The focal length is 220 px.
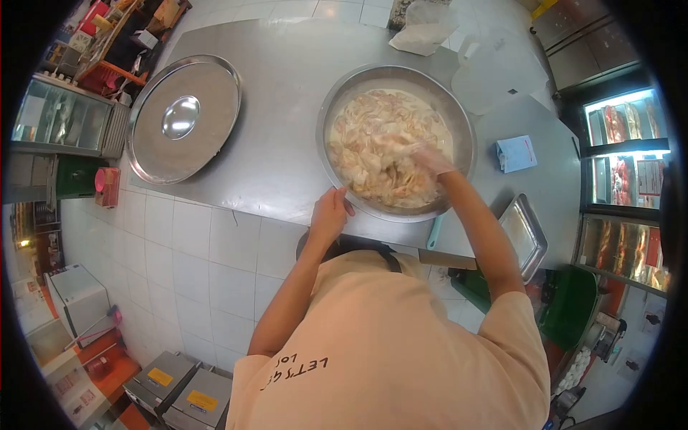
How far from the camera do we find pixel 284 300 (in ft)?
1.183

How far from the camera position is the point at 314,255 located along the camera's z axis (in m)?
0.378

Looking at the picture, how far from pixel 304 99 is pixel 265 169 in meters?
0.226

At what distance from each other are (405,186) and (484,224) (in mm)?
182

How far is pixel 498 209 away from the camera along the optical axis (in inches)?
22.64

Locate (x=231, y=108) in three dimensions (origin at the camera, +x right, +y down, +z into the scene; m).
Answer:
(-0.324, -0.324, 0.542)

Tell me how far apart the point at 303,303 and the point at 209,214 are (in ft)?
4.319

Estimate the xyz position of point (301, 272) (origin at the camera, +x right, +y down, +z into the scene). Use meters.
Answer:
(-0.068, 0.097, 0.373)

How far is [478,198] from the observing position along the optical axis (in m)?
0.341

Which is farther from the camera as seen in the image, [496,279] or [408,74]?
[408,74]

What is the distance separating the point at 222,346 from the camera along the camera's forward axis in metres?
1.405

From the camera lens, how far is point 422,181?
429 mm

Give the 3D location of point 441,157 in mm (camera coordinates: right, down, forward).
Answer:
(200, -116, 389)

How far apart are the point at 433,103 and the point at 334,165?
12.44 inches

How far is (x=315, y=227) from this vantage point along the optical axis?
39.8cm

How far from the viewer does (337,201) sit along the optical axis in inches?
16.57

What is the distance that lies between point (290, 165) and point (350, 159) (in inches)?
6.93

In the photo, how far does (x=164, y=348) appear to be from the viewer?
1.350 meters

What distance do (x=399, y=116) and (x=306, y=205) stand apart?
0.336 metres
